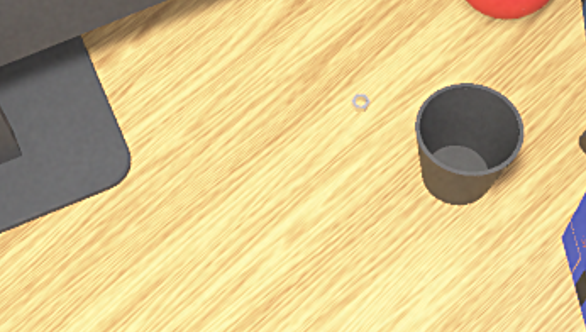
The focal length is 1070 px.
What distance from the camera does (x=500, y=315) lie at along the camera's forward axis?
800mm

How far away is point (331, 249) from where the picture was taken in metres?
0.823

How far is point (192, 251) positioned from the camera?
32.41 inches

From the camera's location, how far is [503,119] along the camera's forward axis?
0.802 metres
